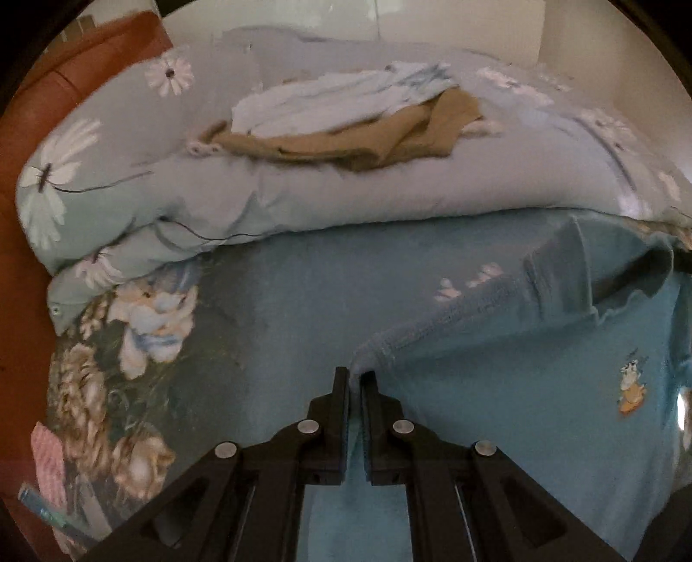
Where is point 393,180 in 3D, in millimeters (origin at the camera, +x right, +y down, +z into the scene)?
(43, -120, 241)

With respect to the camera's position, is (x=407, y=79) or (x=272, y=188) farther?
(x=407, y=79)

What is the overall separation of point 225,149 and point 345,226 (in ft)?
0.545

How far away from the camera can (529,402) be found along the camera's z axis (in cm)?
13.6

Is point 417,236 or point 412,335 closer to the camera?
point 412,335

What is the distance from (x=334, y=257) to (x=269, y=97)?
1.006ft

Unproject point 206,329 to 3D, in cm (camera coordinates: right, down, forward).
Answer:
(-15.3, 3.0, 25.1)

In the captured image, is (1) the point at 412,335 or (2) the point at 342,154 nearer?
(1) the point at 412,335

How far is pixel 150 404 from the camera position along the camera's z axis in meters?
0.219

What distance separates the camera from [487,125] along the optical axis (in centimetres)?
27.7

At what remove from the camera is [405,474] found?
60 mm

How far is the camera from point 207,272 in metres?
0.281

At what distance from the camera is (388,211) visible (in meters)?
0.243

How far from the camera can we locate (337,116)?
0.278 meters

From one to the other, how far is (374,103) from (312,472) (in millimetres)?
387

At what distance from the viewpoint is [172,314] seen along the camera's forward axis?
0.264 meters

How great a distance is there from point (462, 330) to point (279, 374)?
15.9cm

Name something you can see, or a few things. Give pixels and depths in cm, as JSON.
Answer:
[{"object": "floral bed sheet", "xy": [303, 294], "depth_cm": 25.5}, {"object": "rolled grey daisy-print duvet", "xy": [389, 182], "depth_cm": 24.1}, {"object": "tan garment", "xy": [368, 143], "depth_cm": 22.6}, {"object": "blue polo shirt", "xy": [519, 381], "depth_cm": 14.1}]
